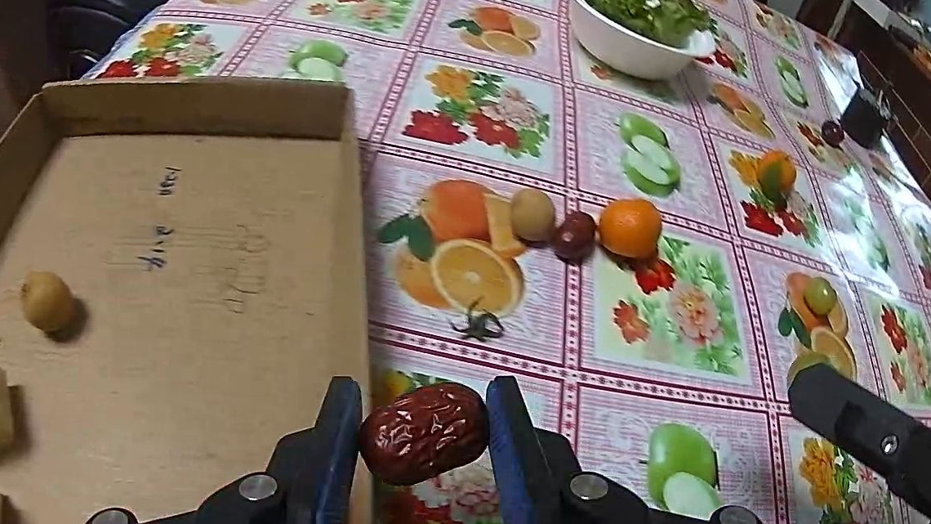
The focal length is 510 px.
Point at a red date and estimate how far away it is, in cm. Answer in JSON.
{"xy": [430, 432], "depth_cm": 10.4}
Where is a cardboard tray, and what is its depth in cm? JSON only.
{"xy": [199, 214], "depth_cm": 23.7}
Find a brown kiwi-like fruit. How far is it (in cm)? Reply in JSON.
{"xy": [45, 295], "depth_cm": 16.8}
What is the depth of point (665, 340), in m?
0.23
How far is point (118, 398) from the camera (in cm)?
17.2
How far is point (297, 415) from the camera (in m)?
0.18
